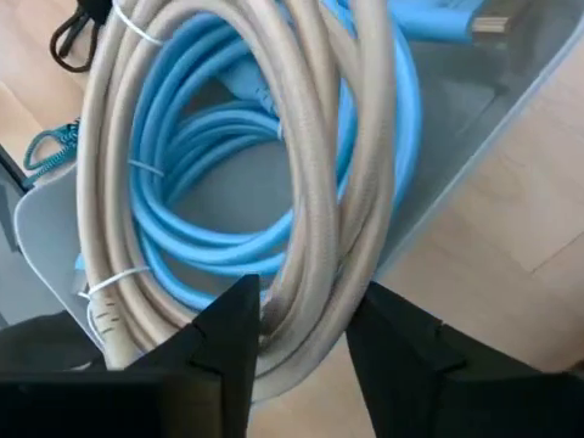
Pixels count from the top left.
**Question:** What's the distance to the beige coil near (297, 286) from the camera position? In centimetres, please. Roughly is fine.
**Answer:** 10

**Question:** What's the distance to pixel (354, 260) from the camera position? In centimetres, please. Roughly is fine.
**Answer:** 9

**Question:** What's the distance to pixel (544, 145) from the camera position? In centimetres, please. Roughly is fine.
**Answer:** 16

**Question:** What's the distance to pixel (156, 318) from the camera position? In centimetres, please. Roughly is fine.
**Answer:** 13

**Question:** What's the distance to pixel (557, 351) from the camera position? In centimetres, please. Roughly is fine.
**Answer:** 17

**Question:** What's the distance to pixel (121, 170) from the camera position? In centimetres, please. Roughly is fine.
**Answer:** 14

